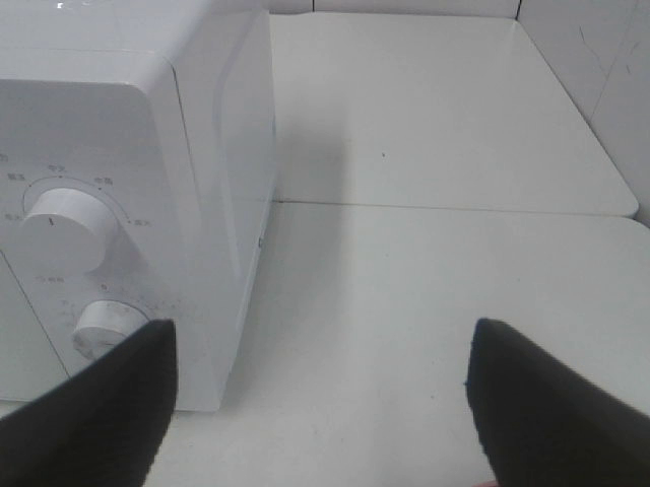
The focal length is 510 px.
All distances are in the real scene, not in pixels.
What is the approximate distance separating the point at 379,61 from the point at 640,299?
542mm

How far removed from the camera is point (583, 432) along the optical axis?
0.247 feet

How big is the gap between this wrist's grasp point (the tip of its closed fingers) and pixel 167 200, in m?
0.137

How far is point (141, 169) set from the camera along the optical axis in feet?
0.721

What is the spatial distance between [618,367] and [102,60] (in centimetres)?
41.2

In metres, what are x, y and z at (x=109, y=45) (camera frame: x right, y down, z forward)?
(-0.096, -0.079, 0.227)

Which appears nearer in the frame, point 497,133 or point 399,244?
point 399,244

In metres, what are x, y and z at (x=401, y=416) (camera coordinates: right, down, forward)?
(0.055, 0.137, 0.362)

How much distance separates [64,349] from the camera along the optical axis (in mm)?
306

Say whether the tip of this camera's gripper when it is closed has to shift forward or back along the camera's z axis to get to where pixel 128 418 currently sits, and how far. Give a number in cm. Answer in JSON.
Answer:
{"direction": "back", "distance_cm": 2.9}

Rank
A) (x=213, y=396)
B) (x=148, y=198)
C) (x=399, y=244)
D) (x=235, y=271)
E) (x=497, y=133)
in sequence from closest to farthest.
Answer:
(x=148, y=198)
(x=213, y=396)
(x=235, y=271)
(x=399, y=244)
(x=497, y=133)

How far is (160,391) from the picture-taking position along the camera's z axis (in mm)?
107

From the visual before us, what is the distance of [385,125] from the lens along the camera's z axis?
679mm

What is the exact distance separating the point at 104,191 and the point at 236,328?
0.591 feet

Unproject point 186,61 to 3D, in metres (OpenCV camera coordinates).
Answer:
(-0.065, -0.077, 0.240)

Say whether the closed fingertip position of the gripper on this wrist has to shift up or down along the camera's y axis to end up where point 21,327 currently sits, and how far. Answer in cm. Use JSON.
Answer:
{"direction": "down", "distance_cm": 2.8}

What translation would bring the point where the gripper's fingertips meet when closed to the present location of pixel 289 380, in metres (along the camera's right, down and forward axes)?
(-0.026, 0.087, 0.263)

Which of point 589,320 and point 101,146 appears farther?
point 589,320

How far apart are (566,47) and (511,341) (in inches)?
30.73

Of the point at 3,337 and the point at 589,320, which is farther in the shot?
the point at 589,320

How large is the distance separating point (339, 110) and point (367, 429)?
466 mm

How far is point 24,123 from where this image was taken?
0.208 m

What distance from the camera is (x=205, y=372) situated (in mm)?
316

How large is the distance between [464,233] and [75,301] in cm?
36.7

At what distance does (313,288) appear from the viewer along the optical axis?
17.91 inches

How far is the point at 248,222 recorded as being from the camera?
1.347 feet

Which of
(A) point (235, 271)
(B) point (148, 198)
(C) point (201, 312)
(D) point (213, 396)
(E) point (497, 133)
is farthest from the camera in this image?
(E) point (497, 133)
